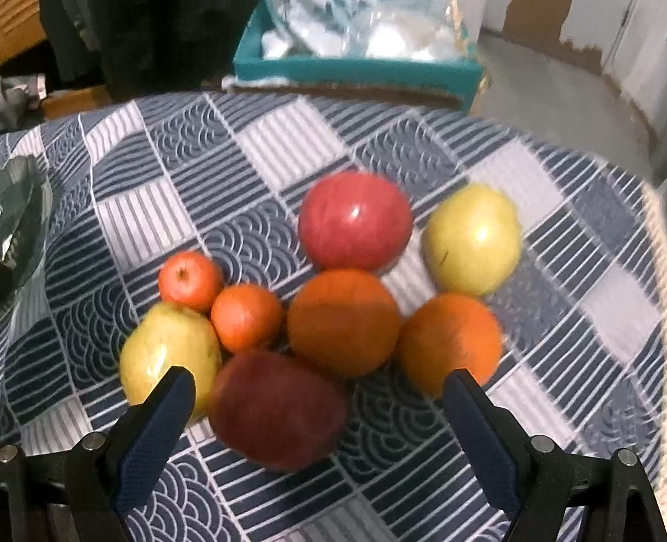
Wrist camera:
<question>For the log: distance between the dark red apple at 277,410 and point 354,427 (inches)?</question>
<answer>2.9 in</answer>
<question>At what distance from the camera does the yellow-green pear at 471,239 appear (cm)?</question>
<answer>19.4 cm</answer>
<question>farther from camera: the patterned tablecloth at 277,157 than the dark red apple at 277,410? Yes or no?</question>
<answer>yes</answer>
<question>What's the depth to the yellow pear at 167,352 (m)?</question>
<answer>0.161 m</answer>
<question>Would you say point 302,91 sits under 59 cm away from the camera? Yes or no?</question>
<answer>yes</answer>
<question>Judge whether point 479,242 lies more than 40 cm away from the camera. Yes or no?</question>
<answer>no</answer>
